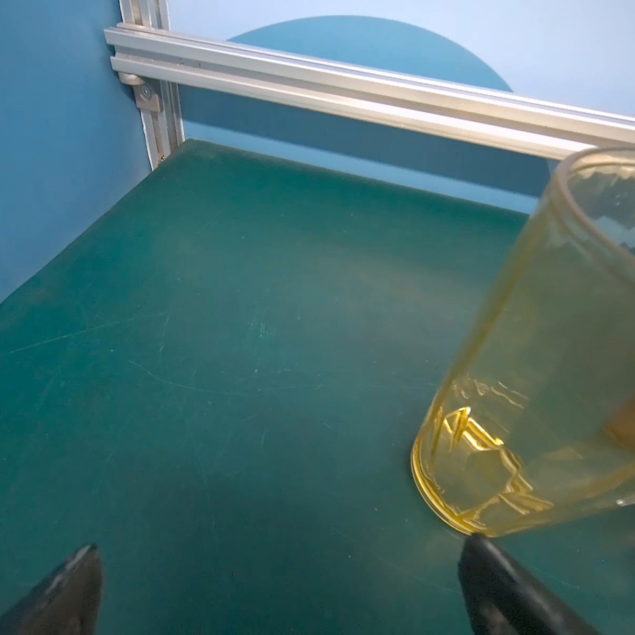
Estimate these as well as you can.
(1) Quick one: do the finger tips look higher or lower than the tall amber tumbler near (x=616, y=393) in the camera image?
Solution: lower
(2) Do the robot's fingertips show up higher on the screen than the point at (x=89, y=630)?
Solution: yes
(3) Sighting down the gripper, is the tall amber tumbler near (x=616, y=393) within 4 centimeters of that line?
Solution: no
